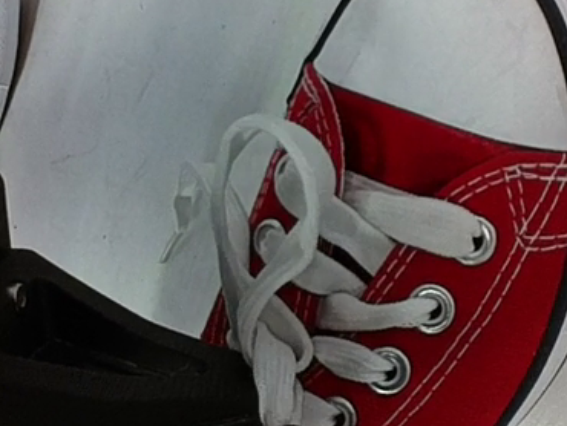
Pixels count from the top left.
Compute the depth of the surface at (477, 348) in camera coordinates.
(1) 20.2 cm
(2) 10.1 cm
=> (2)
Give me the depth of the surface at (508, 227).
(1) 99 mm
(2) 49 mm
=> (1)
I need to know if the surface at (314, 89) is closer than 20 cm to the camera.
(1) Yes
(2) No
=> (1)
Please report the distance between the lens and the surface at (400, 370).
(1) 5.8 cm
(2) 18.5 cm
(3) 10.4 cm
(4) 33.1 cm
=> (3)
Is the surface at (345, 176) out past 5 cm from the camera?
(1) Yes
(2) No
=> (1)
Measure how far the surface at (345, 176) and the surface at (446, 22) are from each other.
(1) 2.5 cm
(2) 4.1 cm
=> (2)
